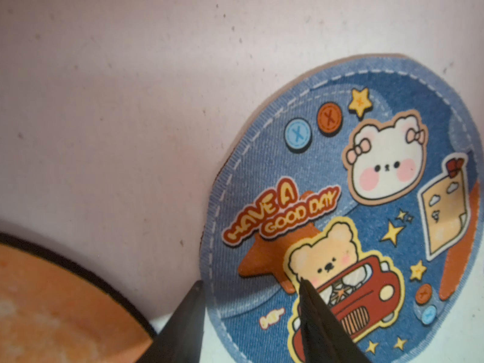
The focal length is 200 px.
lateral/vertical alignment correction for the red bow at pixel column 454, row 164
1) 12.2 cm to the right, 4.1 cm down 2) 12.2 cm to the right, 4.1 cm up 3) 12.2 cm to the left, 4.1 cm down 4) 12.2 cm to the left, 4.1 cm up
2
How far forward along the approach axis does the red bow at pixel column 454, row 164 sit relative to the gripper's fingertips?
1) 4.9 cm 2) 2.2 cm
1
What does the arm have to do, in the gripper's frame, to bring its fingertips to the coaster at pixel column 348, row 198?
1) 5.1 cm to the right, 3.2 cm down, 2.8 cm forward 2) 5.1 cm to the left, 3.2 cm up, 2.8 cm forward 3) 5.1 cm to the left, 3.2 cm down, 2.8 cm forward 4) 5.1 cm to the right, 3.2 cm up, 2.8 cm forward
4
